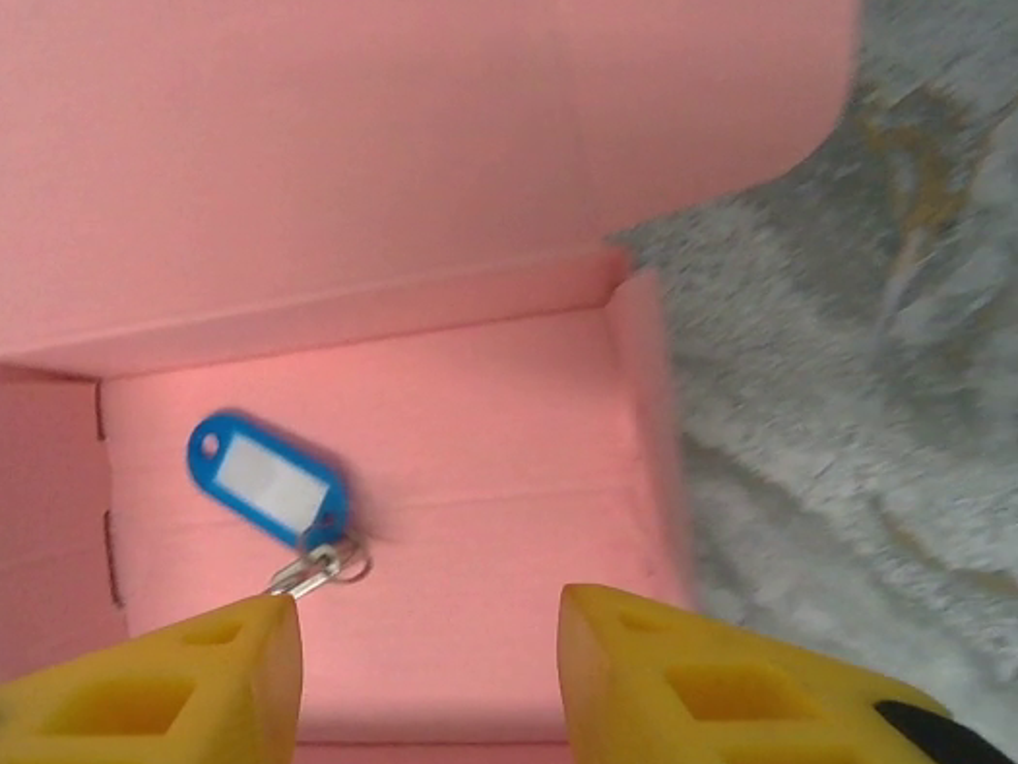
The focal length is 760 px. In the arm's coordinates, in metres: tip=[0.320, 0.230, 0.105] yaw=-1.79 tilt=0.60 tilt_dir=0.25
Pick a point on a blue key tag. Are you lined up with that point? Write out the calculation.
Blue key tag: at (264, 479)
Going straight down, the gripper lands at: (538, 522)
Error right in the image ≈ -0.069 m
Error up in the image ≈ 0.009 m
Image right, in the arm's axes = (cos(yaw), sin(yaw)) = (cos(-1.79), sin(-1.79)) = (-0.217, -0.976)
Image up, in the arm's axes = (-sin(yaw), cos(yaw)) = (0.976, -0.217)
Move = error right × image right + error up × image up = -0.069 × (-0.217, -0.976) + 0.009 × (0.976, -0.217) = (0.024, 0.065) m
Goal = tip + move = (0.320, 0.230) + (0.024, 0.065) = (0.344, 0.295) m
Distance to move = √(0.024² + 0.065²) = 0.069 m
Lined up (within 0.02 m)? 0.069 ≥ 0.02, so no
